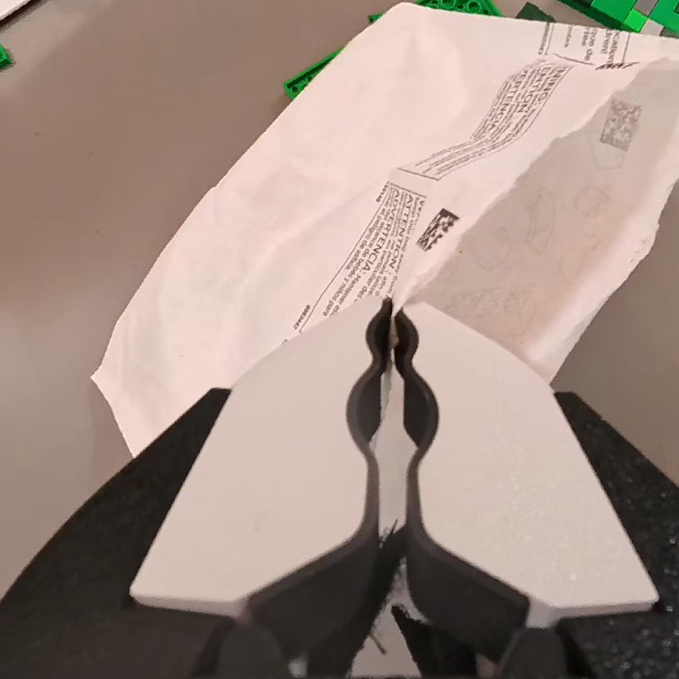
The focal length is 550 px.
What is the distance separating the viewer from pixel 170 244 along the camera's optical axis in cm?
23.1

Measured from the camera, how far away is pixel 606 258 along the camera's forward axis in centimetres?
13.7

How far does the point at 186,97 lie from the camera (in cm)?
25.0

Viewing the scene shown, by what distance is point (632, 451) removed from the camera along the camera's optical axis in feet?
0.26

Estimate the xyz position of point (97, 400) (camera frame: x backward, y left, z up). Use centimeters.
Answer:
(-24.0, 9.8, -2.5)

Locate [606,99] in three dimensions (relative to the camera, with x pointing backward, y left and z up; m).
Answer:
(-0.137, -0.070, 0.062)

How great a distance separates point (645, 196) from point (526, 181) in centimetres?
3.2

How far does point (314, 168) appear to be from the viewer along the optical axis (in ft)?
0.68

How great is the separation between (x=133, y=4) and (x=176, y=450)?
9.76 inches

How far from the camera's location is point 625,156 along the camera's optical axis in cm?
13.6

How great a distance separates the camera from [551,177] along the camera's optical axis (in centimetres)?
13.7

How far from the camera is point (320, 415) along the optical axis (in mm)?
91

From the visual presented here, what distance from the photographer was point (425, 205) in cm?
14.9

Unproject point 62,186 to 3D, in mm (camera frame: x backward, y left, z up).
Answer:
(-252, 117, 67)
